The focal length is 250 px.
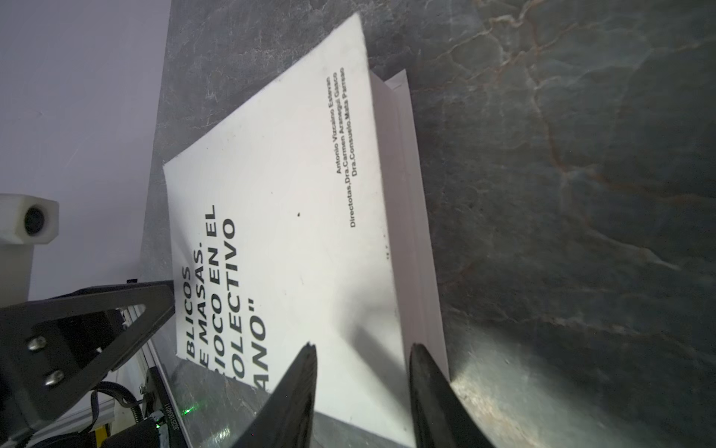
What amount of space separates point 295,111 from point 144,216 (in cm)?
54.0

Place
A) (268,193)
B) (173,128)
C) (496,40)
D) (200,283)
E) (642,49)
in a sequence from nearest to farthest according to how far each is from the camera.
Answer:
(642,49) → (496,40) → (268,193) → (200,283) → (173,128)

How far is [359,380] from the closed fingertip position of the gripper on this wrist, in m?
0.01

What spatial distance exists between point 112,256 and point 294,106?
59.8 centimetres

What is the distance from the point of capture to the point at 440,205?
0.13 metres

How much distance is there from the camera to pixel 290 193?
5.03 inches

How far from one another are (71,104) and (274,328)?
0.51m

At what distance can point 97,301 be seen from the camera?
16.5 centimetres

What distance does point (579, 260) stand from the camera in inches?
3.72

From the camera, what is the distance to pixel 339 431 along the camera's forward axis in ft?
0.54

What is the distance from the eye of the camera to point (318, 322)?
0.12 meters

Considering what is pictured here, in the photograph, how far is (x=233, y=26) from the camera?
0.27 metres

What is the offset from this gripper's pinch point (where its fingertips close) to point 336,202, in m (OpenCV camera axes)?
(-0.010, -0.056, 0.015)

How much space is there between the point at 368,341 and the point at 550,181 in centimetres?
9.3

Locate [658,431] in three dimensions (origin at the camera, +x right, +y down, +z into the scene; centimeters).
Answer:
(9.7, 6.6, 8.2)

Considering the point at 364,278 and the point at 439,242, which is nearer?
the point at 364,278

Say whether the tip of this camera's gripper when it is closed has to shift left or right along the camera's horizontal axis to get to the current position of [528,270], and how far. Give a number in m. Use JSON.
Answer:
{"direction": "right", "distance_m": 0.070}

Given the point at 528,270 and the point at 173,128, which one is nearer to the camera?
the point at 528,270

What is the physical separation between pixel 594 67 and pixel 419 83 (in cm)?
7.1

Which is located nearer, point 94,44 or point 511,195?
point 511,195

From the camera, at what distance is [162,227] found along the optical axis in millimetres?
404

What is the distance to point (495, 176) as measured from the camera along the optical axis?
0.368 feet

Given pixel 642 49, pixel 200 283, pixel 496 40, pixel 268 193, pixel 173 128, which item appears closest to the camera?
pixel 642 49

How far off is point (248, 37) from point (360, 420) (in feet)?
1.00

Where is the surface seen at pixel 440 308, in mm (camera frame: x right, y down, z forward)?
(39, 43, 126)

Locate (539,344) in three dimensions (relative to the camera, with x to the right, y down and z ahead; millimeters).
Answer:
(72, 49, 101)

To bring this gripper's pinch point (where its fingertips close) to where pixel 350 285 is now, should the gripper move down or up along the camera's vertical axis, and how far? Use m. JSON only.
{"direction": "up", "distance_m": 0.024}
